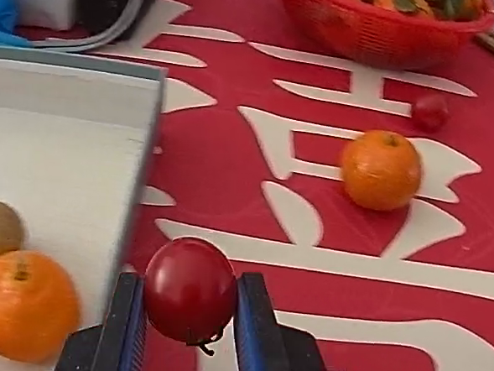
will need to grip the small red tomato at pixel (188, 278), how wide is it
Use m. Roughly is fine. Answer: approx. 0.02 m
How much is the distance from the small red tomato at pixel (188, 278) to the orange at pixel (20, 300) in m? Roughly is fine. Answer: approx. 0.06 m
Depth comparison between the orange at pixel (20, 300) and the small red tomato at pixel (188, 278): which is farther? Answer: the orange
